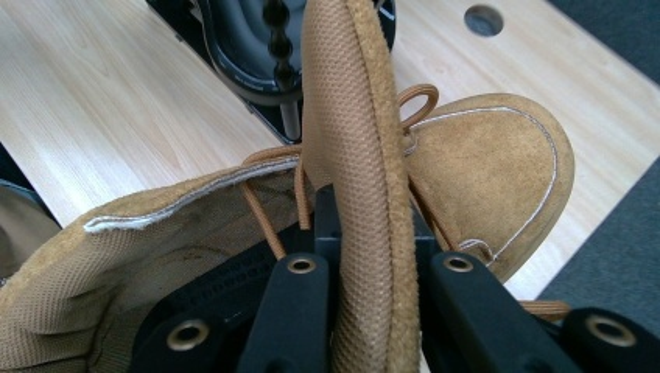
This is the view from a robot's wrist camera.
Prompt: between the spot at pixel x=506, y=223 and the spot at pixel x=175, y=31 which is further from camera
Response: The spot at pixel x=175, y=31

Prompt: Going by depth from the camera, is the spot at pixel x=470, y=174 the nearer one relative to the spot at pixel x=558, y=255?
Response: Yes

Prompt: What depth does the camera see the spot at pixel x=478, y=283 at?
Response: 7cm

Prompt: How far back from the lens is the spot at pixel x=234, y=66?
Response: 26cm

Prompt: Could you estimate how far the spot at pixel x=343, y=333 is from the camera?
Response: 7cm

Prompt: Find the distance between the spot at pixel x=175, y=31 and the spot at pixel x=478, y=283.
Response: 43cm

